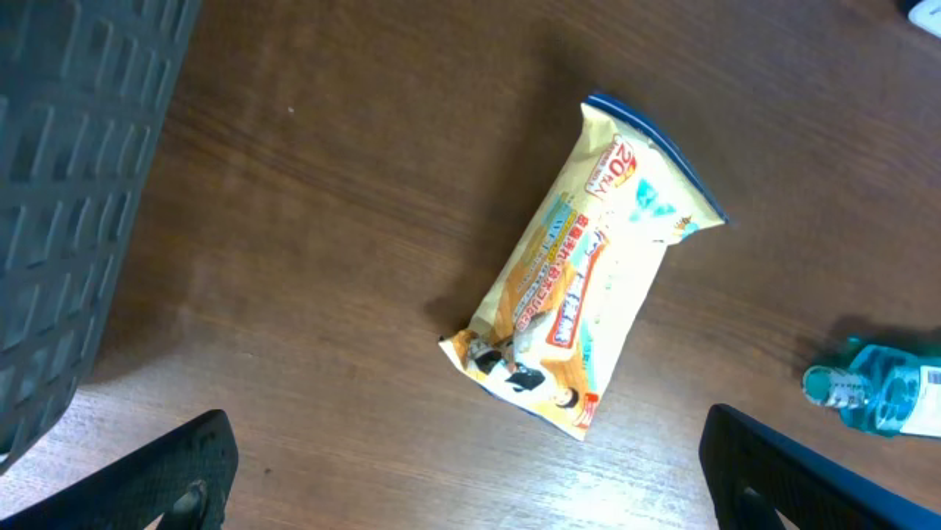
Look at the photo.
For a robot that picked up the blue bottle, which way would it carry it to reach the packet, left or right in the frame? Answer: left
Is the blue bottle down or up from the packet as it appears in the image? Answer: down
